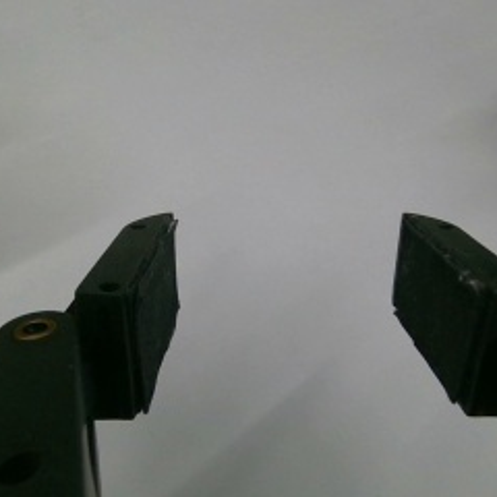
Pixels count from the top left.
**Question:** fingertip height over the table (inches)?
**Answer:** 2.1 inches

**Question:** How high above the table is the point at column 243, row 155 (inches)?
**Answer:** 0.0 inches

